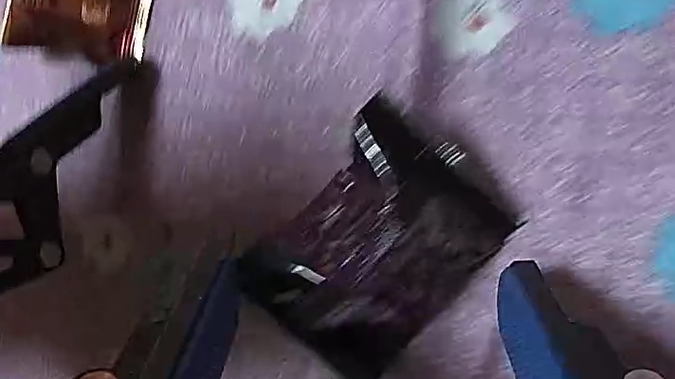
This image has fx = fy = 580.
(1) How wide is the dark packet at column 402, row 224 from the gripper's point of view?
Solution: 3.9 cm
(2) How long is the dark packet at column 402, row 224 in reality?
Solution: 5.8 cm
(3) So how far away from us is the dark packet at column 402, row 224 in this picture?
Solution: 12.5 cm
